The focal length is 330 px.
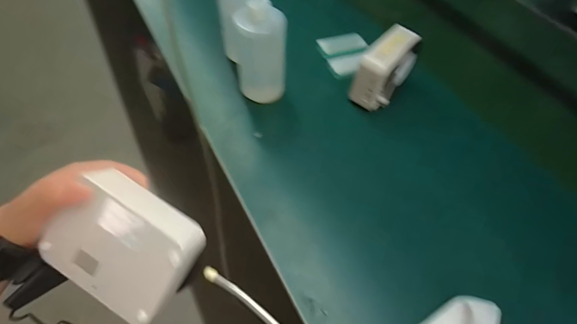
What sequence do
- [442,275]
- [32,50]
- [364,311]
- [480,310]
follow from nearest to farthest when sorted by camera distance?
[480,310] < [442,275] < [364,311] < [32,50]

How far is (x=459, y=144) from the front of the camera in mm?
600

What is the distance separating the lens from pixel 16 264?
12.62 inches

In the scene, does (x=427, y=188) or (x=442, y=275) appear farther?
(x=427, y=188)

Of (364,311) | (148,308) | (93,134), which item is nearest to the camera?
(148,308)

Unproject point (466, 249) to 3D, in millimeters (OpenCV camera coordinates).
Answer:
(286, 141, 530)

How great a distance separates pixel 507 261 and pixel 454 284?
92 mm

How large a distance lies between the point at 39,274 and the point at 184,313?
0.709 metres

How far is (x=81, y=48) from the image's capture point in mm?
2024

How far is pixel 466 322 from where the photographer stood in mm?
372

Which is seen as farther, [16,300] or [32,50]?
[32,50]

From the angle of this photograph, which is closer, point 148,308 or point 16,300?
point 148,308

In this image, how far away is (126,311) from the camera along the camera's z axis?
0.293 meters

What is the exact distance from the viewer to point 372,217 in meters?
0.676

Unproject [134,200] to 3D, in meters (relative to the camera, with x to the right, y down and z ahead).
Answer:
(-0.137, 0.035, 0.292)

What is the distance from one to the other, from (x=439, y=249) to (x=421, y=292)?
80 mm

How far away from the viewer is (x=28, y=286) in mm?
329

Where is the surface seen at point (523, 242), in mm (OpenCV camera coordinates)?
(323, 110, 451)

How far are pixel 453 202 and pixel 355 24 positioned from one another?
43.2 centimetres

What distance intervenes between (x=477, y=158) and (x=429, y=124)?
11.2 centimetres

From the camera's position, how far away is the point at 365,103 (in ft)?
1.841

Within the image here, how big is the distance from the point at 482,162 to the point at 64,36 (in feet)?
7.502

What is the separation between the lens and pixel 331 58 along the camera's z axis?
623 millimetres
